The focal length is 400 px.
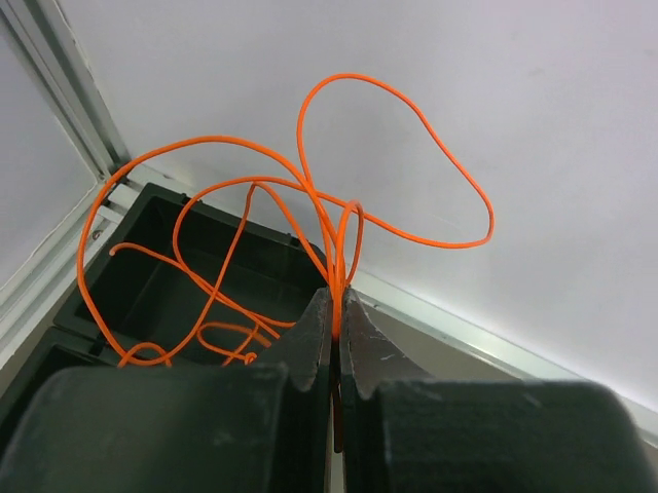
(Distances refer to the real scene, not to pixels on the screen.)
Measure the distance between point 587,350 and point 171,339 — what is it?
0.360 meters

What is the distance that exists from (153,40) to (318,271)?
200 mm

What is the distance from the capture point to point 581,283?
0.917 feet

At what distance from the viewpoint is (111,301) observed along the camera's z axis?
0.308 metres

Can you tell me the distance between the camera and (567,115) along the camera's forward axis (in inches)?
7.32

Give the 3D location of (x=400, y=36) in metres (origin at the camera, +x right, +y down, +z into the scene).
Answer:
(0.031, -0.100, 0.189)

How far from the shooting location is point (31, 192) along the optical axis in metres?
0.347

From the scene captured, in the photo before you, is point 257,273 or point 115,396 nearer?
point 115,396

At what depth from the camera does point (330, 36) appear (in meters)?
0.206

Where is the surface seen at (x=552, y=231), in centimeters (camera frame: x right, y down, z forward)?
(13.7, -1.0, 25.1)

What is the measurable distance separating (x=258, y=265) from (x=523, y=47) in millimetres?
260

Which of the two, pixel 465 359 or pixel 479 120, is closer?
pixel 479 120

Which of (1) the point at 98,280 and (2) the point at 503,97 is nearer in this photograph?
(2) the point at 503,97

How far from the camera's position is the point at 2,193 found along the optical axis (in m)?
0.322

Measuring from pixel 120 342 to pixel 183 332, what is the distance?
2.48 inches

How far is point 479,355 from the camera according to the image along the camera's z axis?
0.377 metres

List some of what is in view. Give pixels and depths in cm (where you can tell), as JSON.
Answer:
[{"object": "orange cable", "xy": [333, 257]}, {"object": "black bin", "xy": [206, 273], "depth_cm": 36.6}]

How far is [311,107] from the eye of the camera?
253mm
